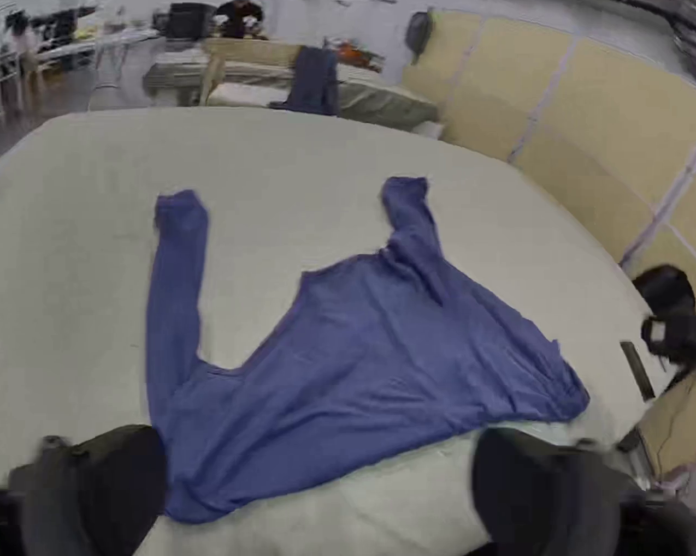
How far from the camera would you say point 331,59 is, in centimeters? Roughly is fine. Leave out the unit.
103
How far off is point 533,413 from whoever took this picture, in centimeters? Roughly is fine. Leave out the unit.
34
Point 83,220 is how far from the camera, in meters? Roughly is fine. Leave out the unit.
0.38
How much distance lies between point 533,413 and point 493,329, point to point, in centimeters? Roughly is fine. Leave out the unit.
14
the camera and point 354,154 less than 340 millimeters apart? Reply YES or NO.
NO
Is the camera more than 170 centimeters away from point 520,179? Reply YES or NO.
NO
